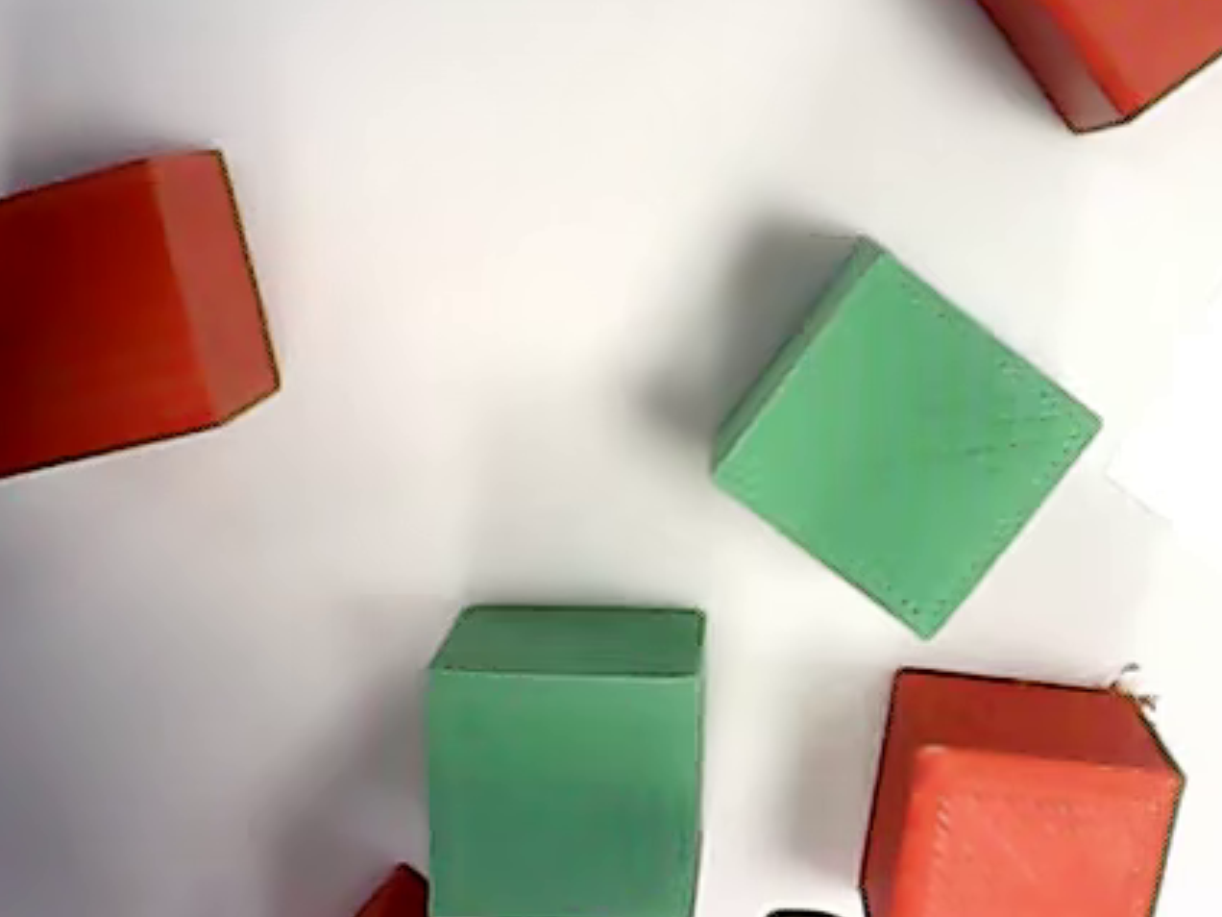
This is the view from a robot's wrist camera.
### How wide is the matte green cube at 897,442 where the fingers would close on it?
I'd estimate 2.3 centimeters.

